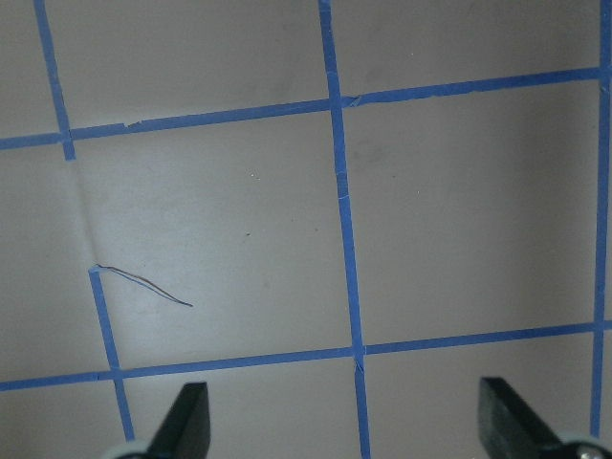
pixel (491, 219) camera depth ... 41.7 cm
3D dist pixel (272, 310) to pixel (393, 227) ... 14.3 cm
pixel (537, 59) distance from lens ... 38.7 cm
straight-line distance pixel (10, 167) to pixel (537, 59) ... 48.5 cm
